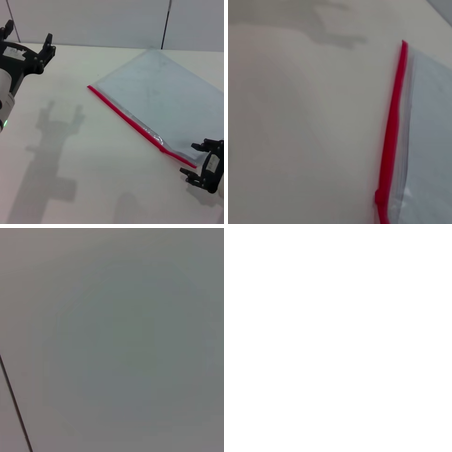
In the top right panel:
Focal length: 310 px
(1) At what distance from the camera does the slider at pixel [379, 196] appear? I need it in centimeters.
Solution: Around 25.3 centimeters.
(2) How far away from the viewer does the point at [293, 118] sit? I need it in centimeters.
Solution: Around 26.9 centimeters.
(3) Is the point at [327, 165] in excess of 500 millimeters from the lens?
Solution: Nope.
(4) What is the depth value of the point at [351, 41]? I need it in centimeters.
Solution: Around 38.0 centimeters.
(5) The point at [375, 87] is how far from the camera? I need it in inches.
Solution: Around 13.4 inches.
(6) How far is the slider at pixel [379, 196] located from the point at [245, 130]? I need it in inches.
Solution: Around 4.6 inches.
